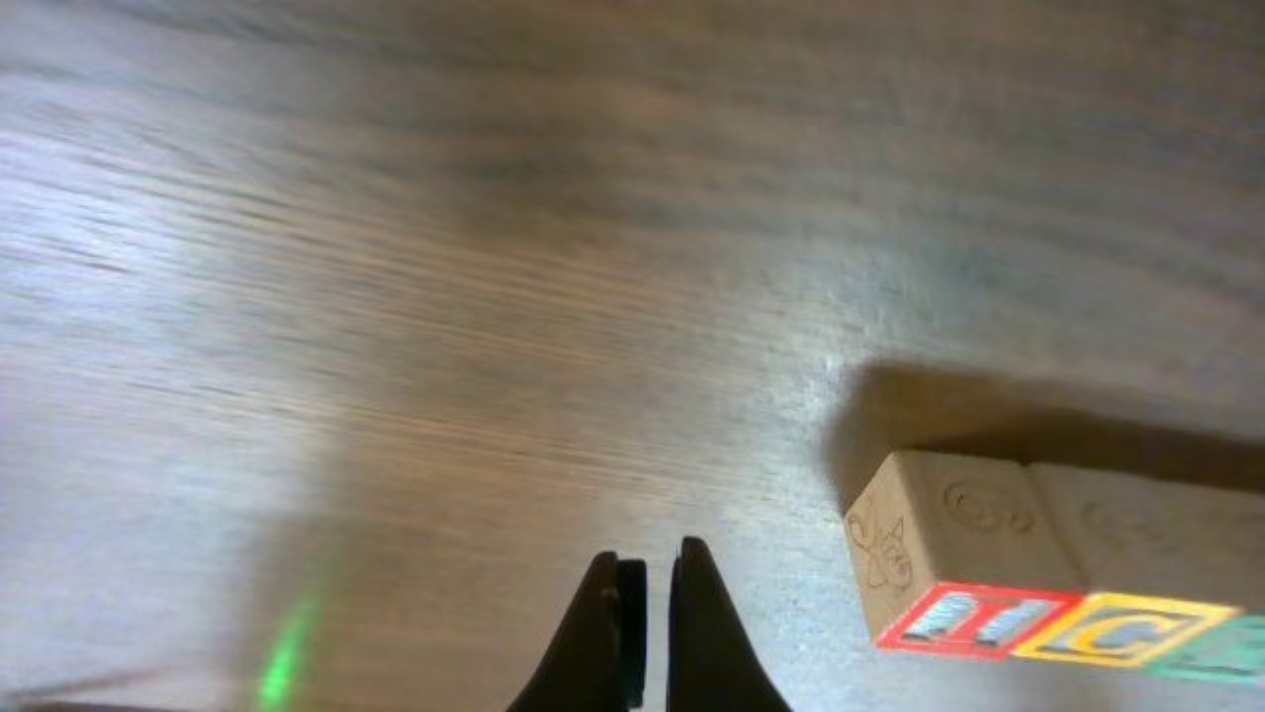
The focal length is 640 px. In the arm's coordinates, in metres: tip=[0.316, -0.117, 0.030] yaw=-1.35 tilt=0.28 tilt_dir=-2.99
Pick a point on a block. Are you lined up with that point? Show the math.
Block: pixel (969, 580)
Where the gripper would land: (634, 394)
Offset right in the picture ≈ 0.061 m
Offset up in the picture ≈ -0.017 m
Picture right, in the arm's axes = (cos(yaw), sin(yaw)) = (cos(-1.35), sin(-1.35)) = (0.219, -0.976)
Picture up, in the arm's axes = (-sin(yaw), cos(yaw)) = (0.976, 0.219)
Move = offset right · picture right + offset up · picture up = 0.061 · (0.219, -0.976) + (-0.017) · (0.976, 0.219) = (-0.003, -0.063) m
Target = tip + move = (0.316, -0.117) + (-0.003, -0.063) = (0.313, -0.180) m
Distance to move = √((-0.003)² + (-0.063)²) = 0.063 m
Lined up (within 0.02 m)? 0.063 ≥ 0.02, so no
